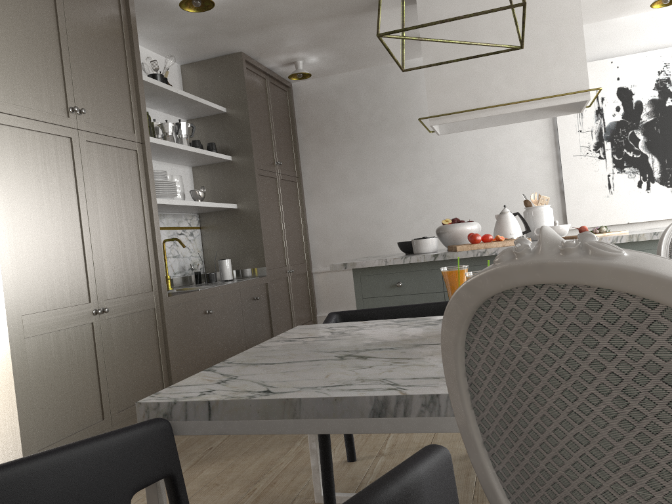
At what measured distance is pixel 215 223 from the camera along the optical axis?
15.0ft

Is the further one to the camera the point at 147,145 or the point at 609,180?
the point at 609,180

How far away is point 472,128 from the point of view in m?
3.82

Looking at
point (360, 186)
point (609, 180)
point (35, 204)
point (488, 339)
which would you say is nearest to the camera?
point (488, 339)

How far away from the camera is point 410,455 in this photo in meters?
2.23

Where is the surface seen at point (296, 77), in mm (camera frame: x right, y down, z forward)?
(-335, -1476, 4913)

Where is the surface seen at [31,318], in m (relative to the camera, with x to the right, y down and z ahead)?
(-1.21, 0.26, 2.31)

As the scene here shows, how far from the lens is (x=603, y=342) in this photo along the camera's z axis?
1.49 feet

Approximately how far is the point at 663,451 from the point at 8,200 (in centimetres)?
240

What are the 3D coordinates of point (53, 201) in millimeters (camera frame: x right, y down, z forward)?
(-1209, -218, 2491)

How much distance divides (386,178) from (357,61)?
1.04m

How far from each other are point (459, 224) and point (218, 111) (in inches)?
83.0

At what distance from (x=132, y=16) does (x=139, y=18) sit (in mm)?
561

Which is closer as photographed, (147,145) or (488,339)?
(488,339)

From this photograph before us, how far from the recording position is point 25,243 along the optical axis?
233 centimetres

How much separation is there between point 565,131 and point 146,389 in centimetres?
374

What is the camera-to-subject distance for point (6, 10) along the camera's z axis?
92.7 inches

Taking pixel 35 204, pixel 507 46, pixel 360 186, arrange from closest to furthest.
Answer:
pixel 507 46
pixel 35 204
pixel 360 186

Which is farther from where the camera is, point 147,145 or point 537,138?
point 537,138

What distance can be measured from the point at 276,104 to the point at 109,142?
242 cm

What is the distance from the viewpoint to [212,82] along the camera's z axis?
14.8 feet

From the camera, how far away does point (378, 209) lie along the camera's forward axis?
5.25 metres

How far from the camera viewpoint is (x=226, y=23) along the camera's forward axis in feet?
12.7
